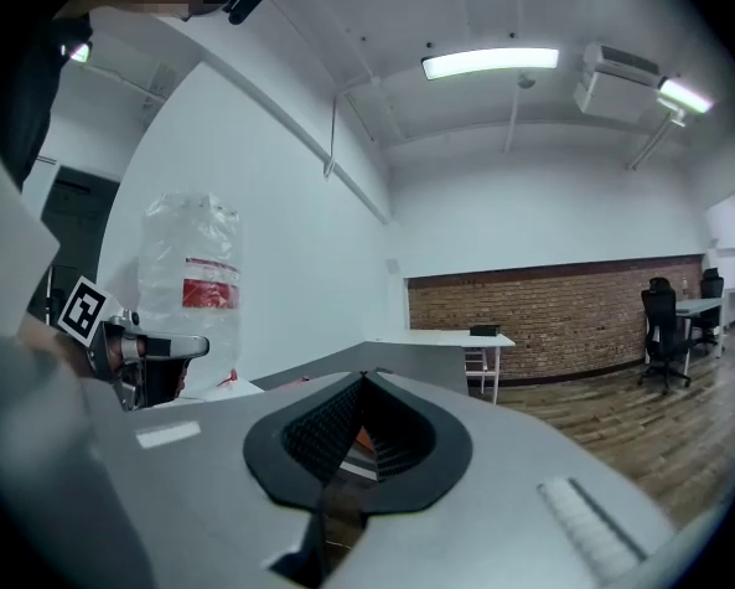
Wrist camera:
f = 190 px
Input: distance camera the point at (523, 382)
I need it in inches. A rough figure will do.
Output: 63 inches
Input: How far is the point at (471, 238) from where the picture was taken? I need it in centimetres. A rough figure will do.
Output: 184 centimetres
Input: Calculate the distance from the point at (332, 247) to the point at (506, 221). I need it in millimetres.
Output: 1853 millimetres
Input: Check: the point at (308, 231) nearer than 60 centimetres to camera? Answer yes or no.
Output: no
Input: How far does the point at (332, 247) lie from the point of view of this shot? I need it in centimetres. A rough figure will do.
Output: 122 centimetres
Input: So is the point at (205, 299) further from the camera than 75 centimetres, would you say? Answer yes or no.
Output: no
